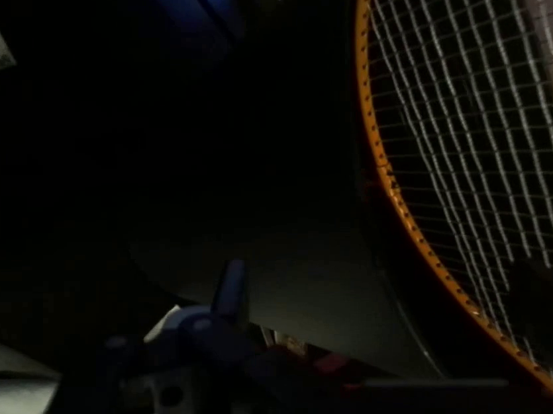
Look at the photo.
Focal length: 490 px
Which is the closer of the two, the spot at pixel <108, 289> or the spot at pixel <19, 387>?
spot at pixel <19, 387>
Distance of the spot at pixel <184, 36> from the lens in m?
0.462
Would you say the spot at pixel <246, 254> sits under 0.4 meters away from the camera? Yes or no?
yes
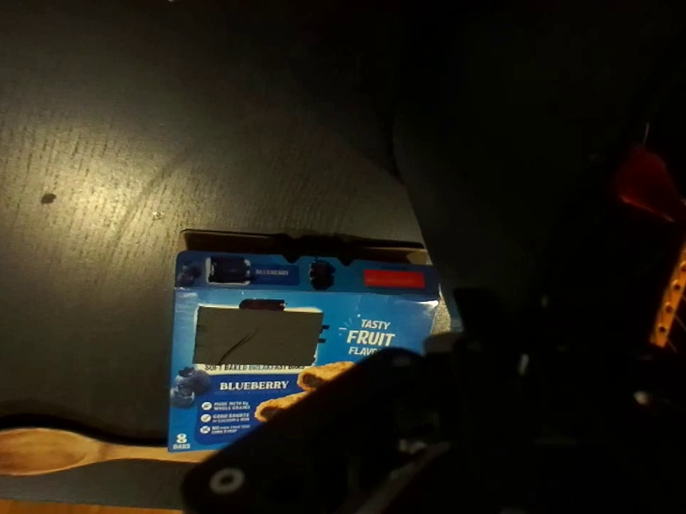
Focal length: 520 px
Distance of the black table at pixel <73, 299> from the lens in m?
0.388
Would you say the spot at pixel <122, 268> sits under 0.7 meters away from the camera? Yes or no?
yes
